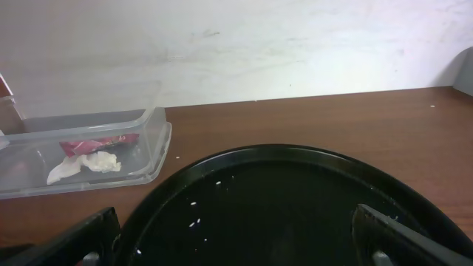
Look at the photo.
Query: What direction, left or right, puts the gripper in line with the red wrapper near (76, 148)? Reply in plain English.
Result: I'd say left.
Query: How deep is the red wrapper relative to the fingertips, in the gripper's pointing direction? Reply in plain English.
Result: Still 26.2 centimeters.
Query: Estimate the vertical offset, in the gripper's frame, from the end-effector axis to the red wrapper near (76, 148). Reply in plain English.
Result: You'd move 11.7 centimeters down.
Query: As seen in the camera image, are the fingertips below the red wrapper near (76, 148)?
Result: Yes.
